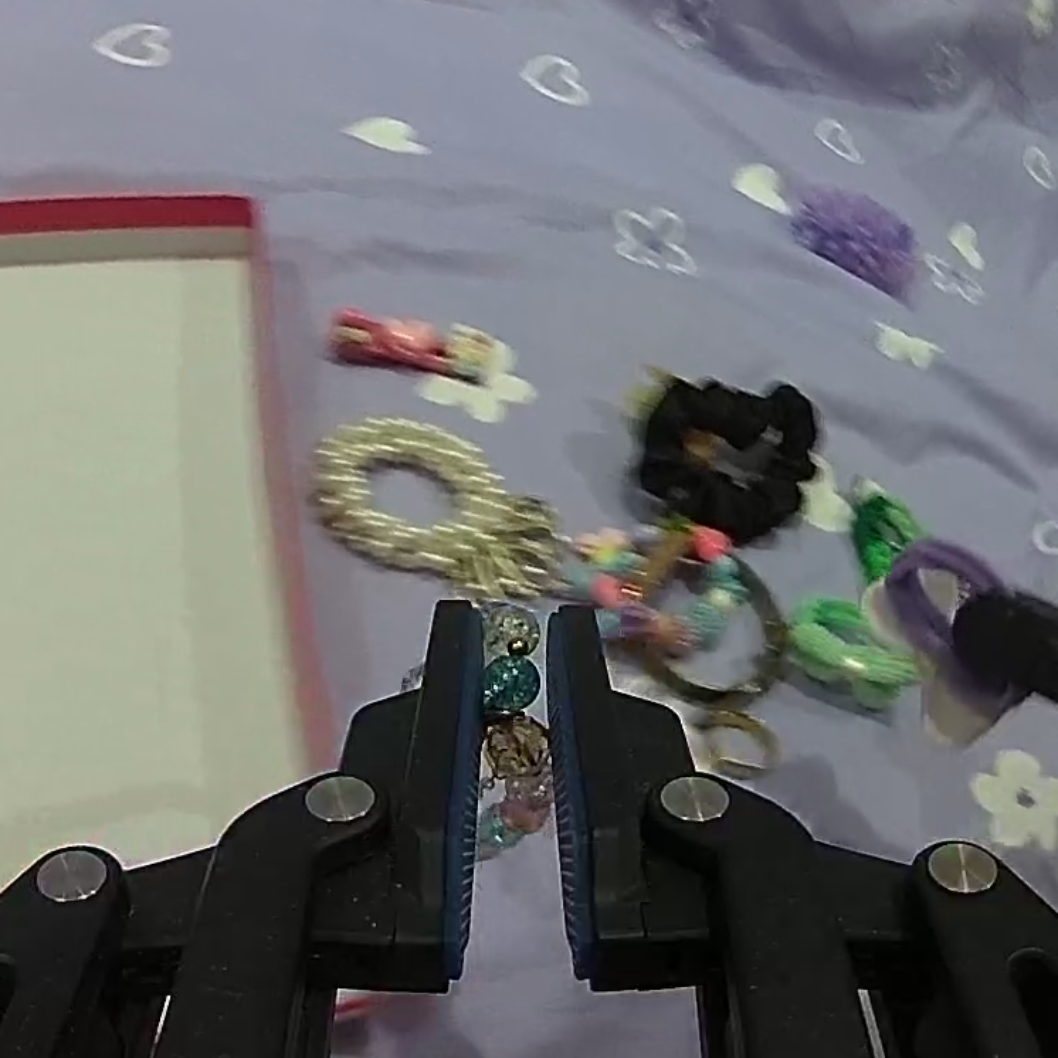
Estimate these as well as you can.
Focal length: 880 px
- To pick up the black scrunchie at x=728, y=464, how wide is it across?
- 5.2 cm
